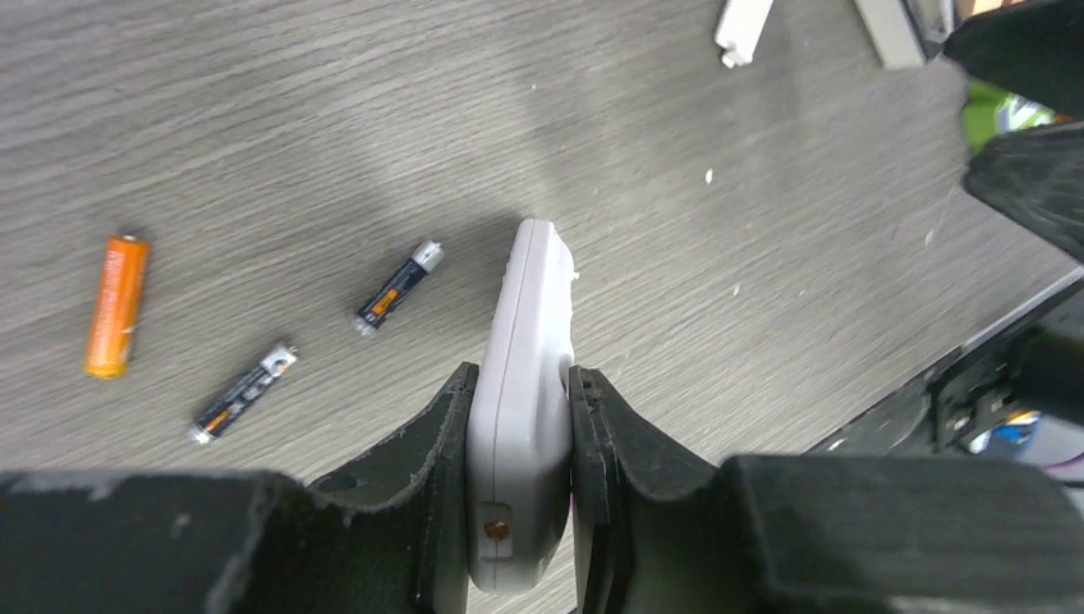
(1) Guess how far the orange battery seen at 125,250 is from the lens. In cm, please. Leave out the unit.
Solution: 16.1
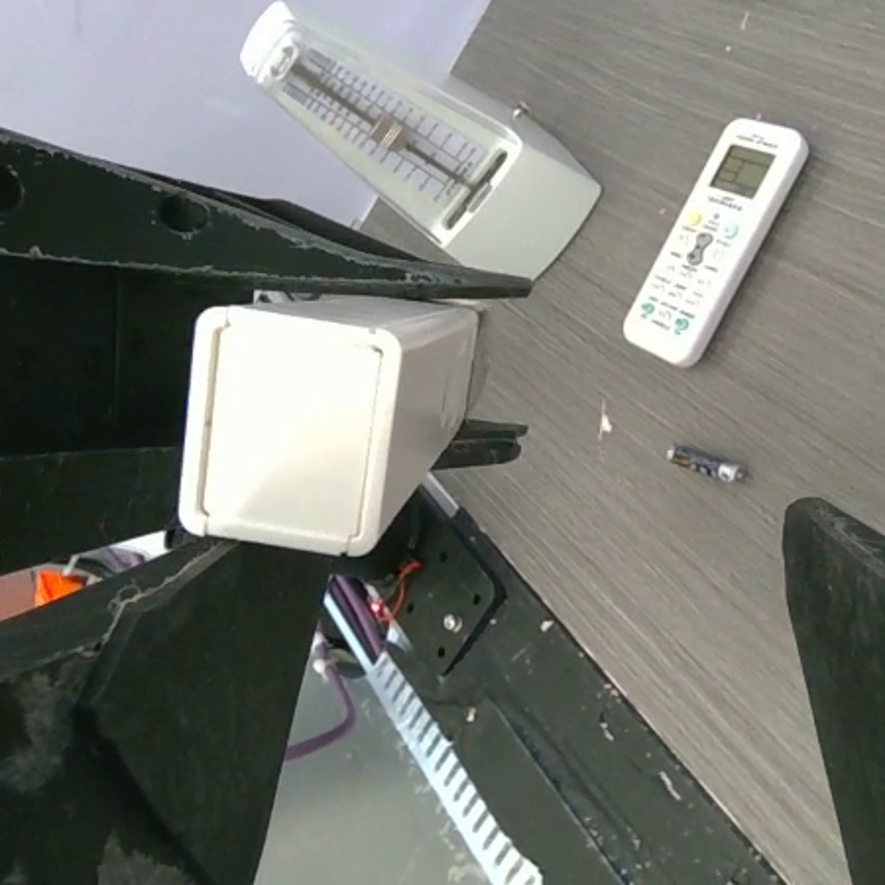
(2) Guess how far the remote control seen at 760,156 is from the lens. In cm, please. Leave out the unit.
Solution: 43.2
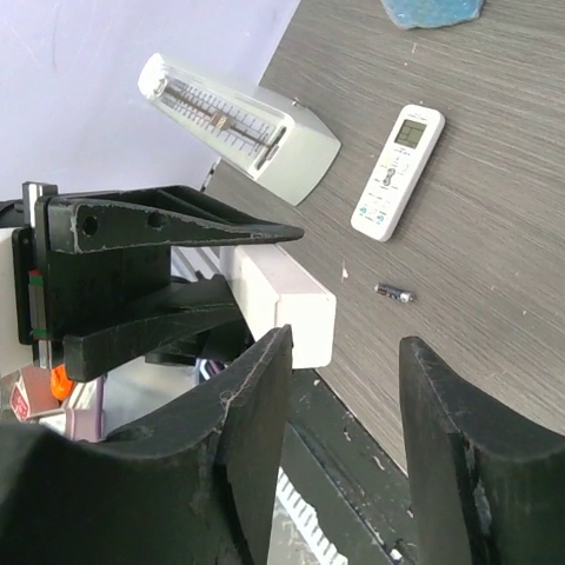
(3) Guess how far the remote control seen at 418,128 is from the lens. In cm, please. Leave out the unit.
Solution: 47.6
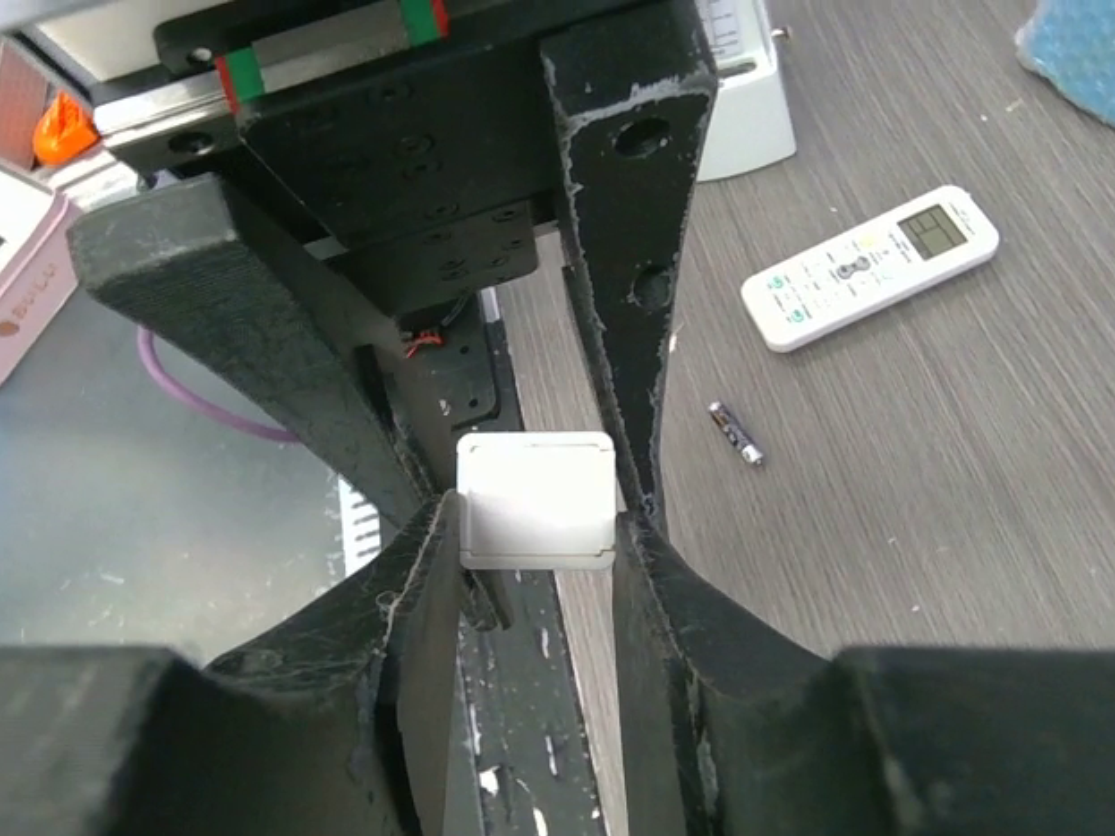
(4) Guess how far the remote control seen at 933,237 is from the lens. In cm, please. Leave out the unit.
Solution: 41.4
